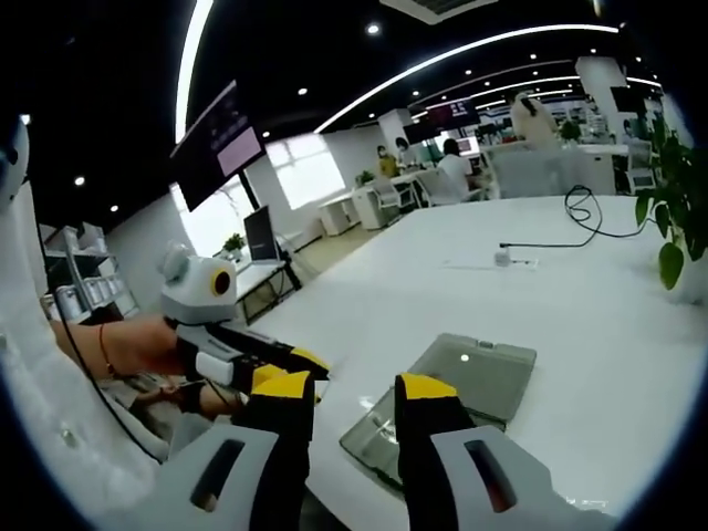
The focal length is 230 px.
Query: Does the box @ (465, 376) sit beyond the 0.6 metres mark from the camera? Answer yes or no.
Result: No.
Query: Which is further into the scene, the spot at pixel (399, 116) or the spot at pixel (245, 175)?
Result: The spot at pixel (399, 116).
Query: Measure how much further back the spot at pixel (388, 167) is relative to the spot at pixel (511, 349).
Result: 3.89 metres.
Query: What's the spatial distance between the spot at pixel (263, 172) and the spot at pixel (245, 175)?
Result: 4.44 metres.
Query: How far away does the spot at pixel (464, 209) sit from the point where this was shot?
Result: 0.98 metres.
Query: Tell me the distance from the viewpoint to the spot at pixel (263, 172).
Result: 4.68 metres.
Query: Distance of the spot at pixel (363, 187) from the lens?
Result: 4.13 metres.
Query: How much is the distance from the spot at pixel (511, 349) to the box @ (465, 376)?
Result: 0.08 metres.
